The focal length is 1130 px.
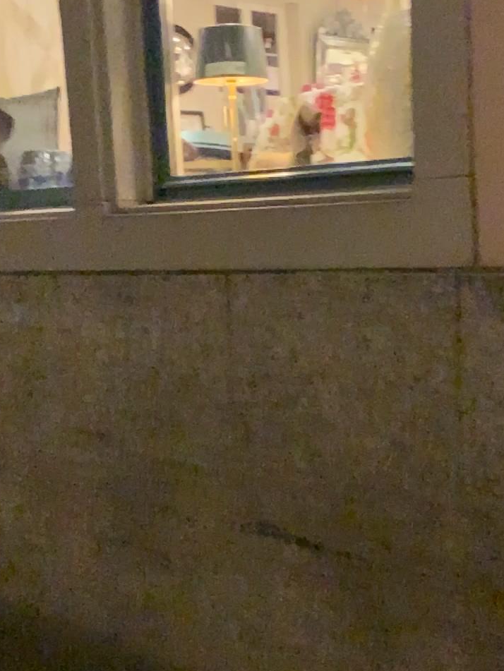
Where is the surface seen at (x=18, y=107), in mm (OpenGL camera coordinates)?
(-724, 708, -3595)

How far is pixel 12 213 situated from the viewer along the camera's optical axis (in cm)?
323

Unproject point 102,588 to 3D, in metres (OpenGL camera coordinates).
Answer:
(-0.39, -0.66, -2.95)

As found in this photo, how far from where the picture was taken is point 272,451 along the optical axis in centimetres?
249

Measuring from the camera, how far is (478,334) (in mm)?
2105

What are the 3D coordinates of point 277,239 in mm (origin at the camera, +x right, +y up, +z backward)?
(55, 207, -2444)

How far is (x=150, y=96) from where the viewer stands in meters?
2.87

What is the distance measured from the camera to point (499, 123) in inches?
80.5

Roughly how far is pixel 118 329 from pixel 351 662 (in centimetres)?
100

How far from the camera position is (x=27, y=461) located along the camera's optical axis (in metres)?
3.13

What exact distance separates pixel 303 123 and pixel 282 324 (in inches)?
20.5

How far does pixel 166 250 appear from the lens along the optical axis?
8.77 ft

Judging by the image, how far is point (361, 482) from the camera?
91.4 inches

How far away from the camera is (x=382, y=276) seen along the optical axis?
2.26 meters
